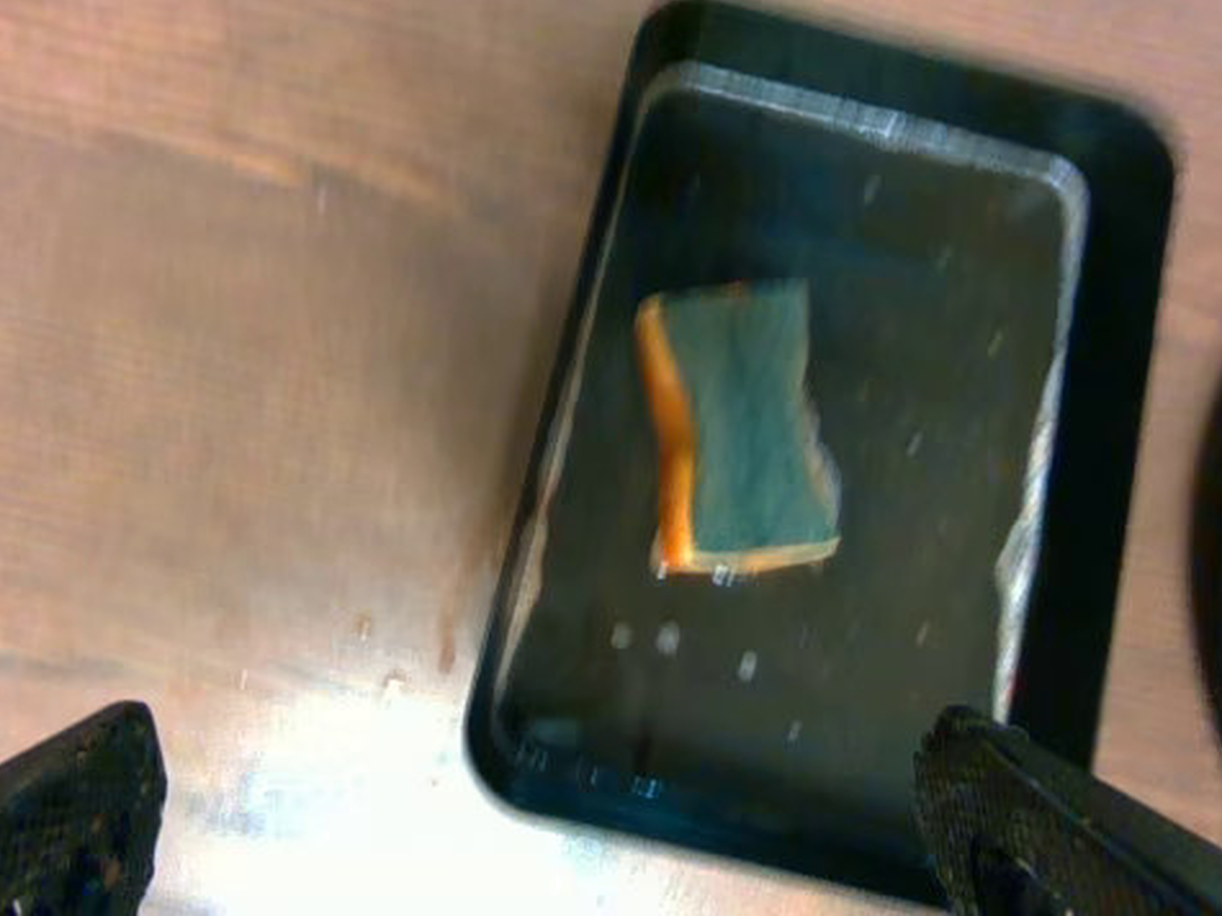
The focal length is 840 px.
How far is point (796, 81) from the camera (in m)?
0.309
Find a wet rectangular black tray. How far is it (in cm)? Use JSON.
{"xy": [857, 165], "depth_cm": 30.9}
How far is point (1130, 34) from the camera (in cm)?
32.4
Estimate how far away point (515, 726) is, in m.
0.280
